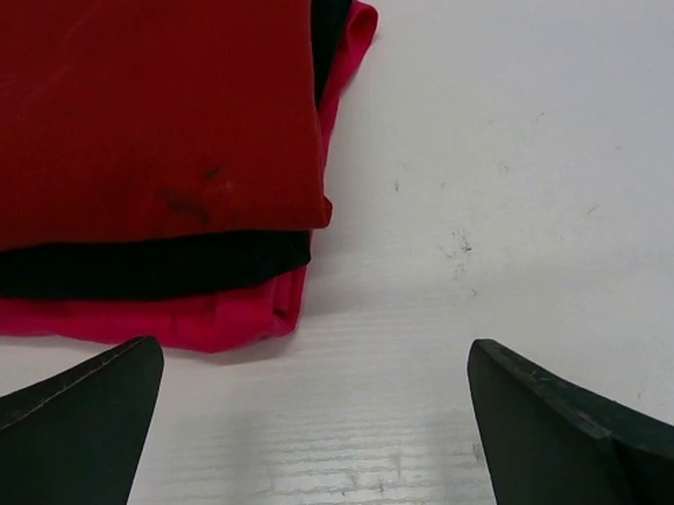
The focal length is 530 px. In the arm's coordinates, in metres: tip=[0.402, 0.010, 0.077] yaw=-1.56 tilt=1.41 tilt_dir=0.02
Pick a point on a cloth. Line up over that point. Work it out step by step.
Cloth: pixel (26, 134)
Going straight down, the gripper lands at: (329, 413)
Gap right in the picture ≈ -0.088 m
Gap up in the picture ≈ 0.063 m
Picture right, in the arm's axes = (cos(yaw), sin(yaw)) = (cos(-1.56), sin(-1.56)) = (0.011, -1.000)
Picture up, in the arm's axes = (-sin(yaw), cos(yaw)) = (1.000, 0.011)
Move = gap right * picture right + gap up * picture up = -0.088 * (0.011, -1.000) + 0.063 * (1.000, 0.011) = (0.062, 0.089) m
New position = tip + move = (0.402, 0.010) + (0.062, 0.089) = (0.464, 0.099) m
Distance to move = sqrt(0.062^2 + 0.089^2) = 0.108 m
Already lined up (within 0.02 m)? 0.108 >= 0.02, so no
